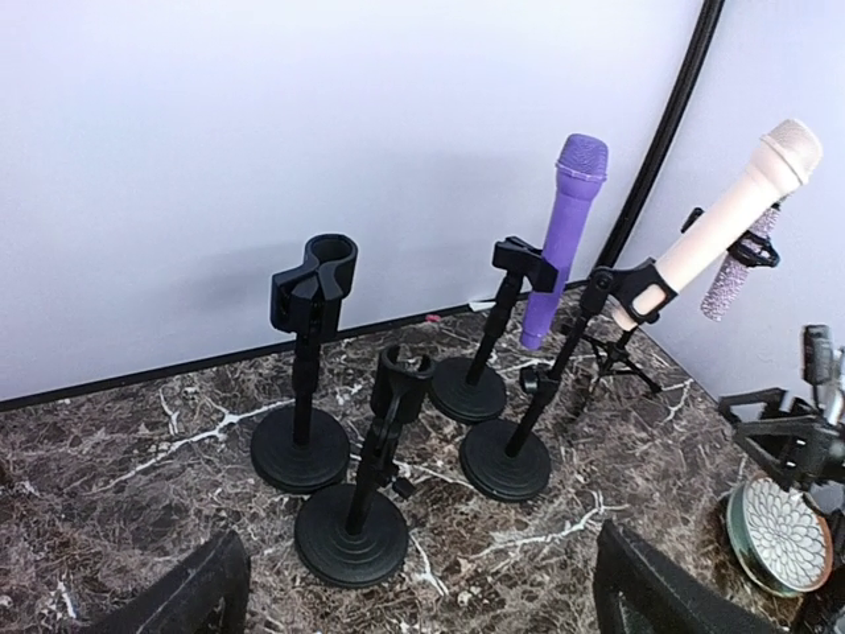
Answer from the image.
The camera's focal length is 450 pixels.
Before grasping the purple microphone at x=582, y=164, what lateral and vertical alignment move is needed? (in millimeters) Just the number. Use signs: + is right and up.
[+144, +63]
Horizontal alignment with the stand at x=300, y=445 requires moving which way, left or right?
left
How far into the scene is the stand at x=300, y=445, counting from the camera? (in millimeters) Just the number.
456
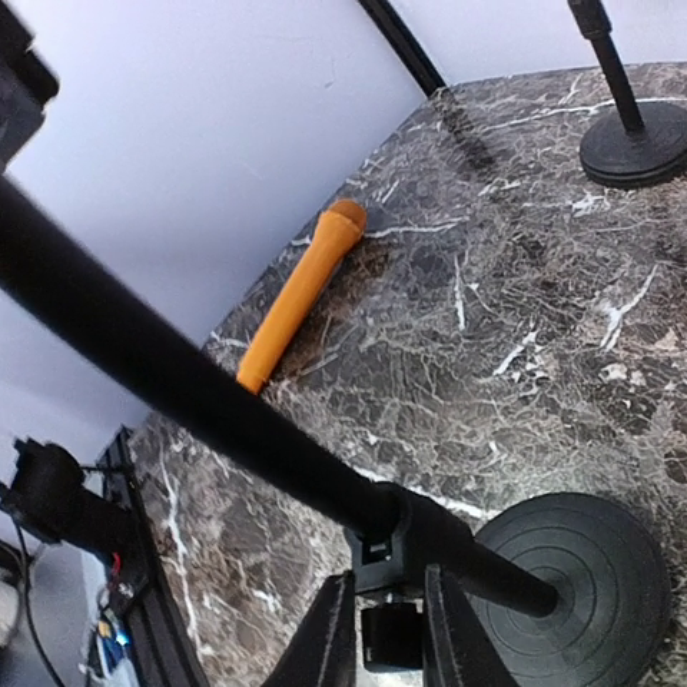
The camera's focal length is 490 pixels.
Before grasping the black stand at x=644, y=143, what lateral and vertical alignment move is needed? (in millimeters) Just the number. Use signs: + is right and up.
[+198, +89]
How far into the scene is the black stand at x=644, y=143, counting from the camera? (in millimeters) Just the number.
322
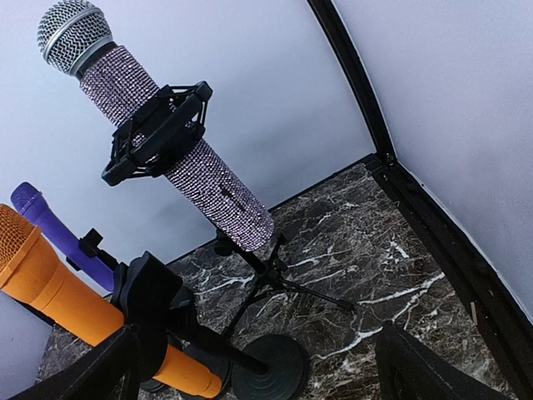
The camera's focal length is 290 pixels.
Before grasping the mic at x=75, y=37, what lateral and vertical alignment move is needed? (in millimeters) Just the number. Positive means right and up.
[-112, +121]
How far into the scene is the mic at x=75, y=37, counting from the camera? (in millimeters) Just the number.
129
